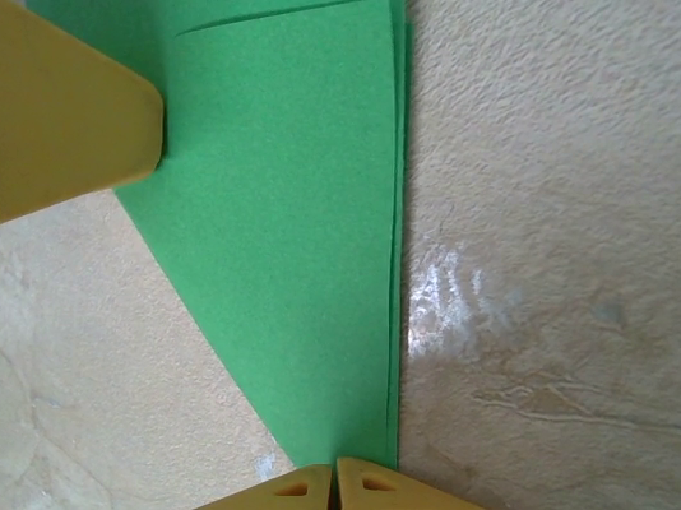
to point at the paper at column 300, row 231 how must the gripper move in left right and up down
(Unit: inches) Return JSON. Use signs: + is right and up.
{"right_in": -0.3, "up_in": 1.8}
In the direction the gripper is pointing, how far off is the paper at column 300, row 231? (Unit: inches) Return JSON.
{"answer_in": 0.4}
